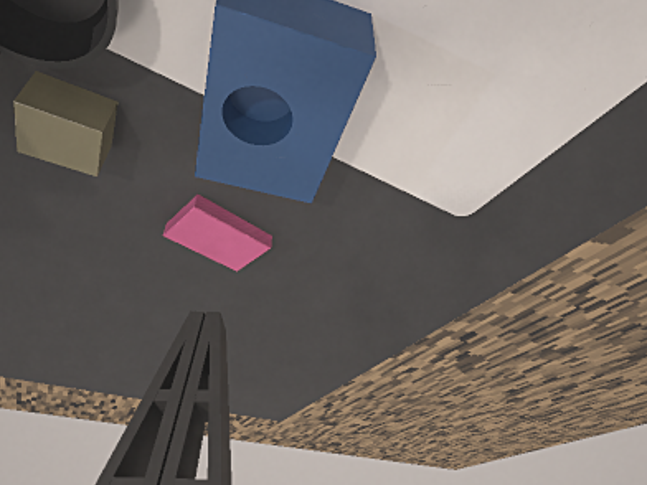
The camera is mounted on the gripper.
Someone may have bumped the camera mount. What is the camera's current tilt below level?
38 deg
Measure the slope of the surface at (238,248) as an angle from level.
0 deg
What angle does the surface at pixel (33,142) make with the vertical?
90 deg
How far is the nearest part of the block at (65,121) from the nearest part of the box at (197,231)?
0.061m
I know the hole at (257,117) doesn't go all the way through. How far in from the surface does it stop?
0.020m
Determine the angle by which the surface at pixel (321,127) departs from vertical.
90 deg
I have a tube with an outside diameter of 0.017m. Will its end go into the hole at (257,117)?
yep
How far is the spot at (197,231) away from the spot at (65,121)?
0.116m
